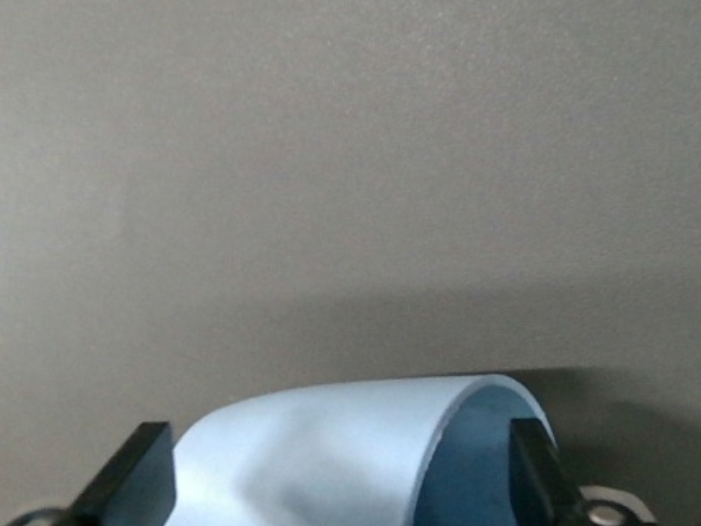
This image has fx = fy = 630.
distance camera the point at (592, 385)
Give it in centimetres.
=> About 16.9 centimetres.
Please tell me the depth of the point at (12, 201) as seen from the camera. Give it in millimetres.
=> About 319 millimetres.
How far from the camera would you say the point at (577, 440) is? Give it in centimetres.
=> 17.5 centimetres from the camera.
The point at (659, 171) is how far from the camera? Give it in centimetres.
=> Roughly 14.8 centimetres from the viewpoint.
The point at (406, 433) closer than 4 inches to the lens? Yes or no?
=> no
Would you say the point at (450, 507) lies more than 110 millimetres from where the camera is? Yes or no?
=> yes
